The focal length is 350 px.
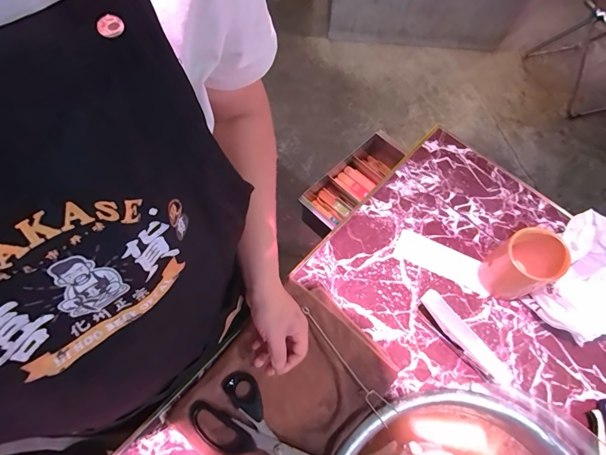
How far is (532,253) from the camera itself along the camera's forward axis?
0.532m

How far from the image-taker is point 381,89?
1.928m

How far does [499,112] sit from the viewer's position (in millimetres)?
1803

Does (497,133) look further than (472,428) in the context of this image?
Yes

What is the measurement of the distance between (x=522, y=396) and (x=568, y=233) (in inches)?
10.82

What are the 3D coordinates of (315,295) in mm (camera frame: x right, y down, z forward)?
(22, 114, 584)

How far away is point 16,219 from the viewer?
7.54 inches

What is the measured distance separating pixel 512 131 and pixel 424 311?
1.597 metres

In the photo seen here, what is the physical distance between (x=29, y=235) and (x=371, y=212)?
1.792 ft

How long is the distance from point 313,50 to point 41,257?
218.7 centimetres

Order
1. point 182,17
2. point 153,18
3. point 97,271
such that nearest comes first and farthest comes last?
point 153,18
point 182,17
point 97,271

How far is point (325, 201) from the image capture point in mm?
802

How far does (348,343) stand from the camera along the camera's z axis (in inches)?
21.78

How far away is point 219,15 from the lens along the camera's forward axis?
0.226 metres

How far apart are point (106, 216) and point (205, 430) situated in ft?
1.324

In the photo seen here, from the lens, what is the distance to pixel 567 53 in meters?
1.908

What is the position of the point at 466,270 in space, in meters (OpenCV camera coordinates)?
(0.292, 0.076, 0.616)

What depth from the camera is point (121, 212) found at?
217 millimetres

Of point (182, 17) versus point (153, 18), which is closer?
point (153, 18)

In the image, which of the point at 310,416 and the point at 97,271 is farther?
the point at 310,416

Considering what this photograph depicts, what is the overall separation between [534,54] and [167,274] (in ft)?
8.118

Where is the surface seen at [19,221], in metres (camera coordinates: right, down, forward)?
(-0.154, -0.003, 0.193)

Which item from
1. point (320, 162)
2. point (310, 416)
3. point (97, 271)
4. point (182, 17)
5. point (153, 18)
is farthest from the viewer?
point (320, 162)
